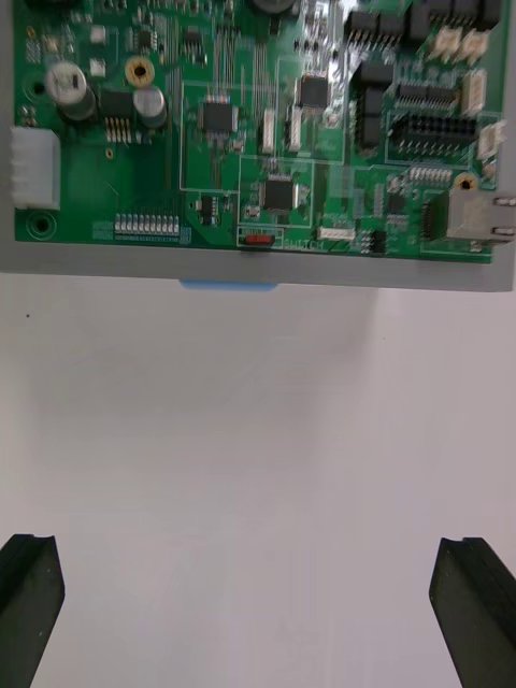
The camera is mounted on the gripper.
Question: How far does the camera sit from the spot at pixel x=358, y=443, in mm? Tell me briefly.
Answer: The depth is 299 millimetres.

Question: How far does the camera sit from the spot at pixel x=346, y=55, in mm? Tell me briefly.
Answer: The depth is 146 millimetres.

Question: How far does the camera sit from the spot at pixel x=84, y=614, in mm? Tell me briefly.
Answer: The depth is 285 millimetres.

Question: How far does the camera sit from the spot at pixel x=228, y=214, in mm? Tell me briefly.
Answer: The depth is 148 millimetres.

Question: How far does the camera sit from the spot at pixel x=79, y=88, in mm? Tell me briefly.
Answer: The depth is 128 millimetres.

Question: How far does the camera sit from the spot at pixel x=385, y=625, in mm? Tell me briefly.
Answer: The depth is 301 millimetres.

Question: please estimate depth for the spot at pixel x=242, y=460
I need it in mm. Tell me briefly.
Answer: Estimated at 293 millimetres.

